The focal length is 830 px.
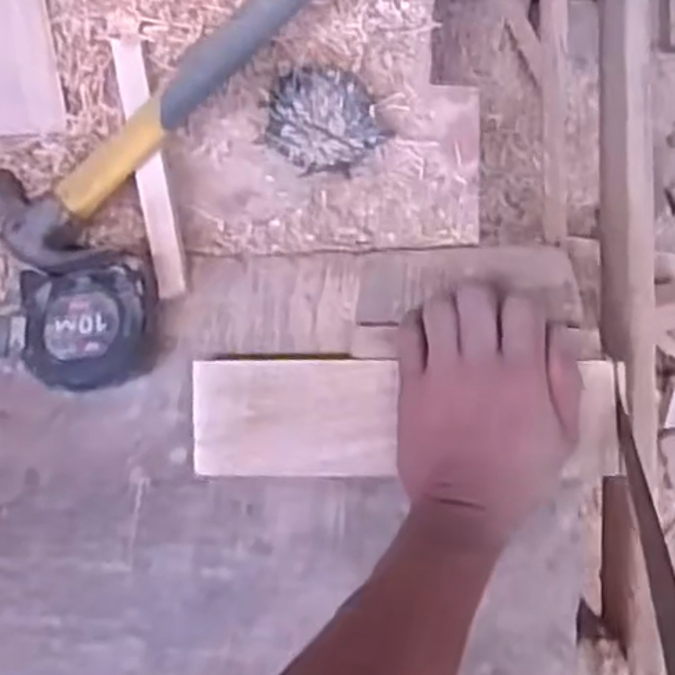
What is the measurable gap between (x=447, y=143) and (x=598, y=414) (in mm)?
224

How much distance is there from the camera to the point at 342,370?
551mm

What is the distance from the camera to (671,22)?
0.902m

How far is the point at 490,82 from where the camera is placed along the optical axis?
0.978m

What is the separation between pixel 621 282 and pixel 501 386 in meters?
0.186

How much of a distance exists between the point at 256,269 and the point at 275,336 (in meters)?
0.050

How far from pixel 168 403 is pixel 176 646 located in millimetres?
150

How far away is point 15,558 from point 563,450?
0.357m

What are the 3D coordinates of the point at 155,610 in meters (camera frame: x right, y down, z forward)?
(-0.111, 0.167, 0.569)

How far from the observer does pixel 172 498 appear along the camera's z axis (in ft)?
1.902

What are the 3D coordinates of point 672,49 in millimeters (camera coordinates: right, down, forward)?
(397, -340, 910)

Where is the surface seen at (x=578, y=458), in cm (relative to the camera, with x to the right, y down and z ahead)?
(15.7, 7.6, 53.5)

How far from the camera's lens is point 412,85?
0.611 meters

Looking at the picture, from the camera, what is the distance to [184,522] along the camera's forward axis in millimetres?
577

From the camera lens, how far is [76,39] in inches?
23.75

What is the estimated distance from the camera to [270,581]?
0.570m

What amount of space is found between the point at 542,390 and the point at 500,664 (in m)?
0.184

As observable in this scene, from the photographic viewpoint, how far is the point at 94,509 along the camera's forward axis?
0.584 meters
